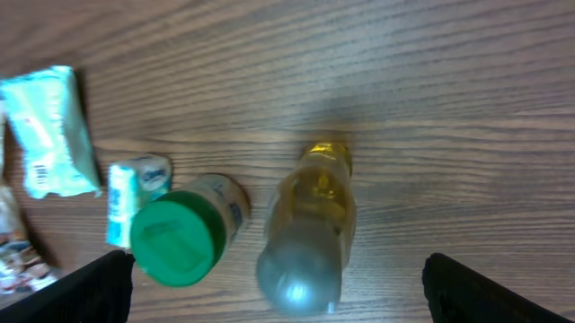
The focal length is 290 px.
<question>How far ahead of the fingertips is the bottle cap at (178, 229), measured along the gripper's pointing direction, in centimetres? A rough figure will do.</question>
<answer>Around 9 centimetres to go.</answer>
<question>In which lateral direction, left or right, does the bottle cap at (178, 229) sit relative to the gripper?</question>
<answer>Left.</answer>
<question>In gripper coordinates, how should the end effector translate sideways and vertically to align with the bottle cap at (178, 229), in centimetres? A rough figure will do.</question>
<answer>Move 7 centimetres left and 6 centimetres down.</answer>
